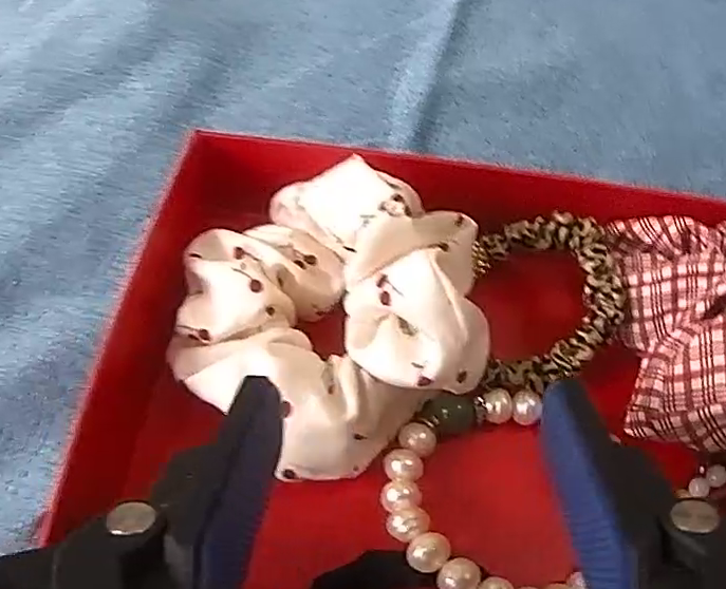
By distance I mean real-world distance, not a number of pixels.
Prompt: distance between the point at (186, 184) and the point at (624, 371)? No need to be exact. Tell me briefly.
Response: They're about 139 mm apart.

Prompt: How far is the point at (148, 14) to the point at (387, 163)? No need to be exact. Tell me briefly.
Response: Just about 176 mm.

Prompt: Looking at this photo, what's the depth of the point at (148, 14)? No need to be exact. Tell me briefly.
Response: 282 mm or so.

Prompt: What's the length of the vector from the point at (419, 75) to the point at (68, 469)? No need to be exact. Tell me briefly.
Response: Close to 205 mm.

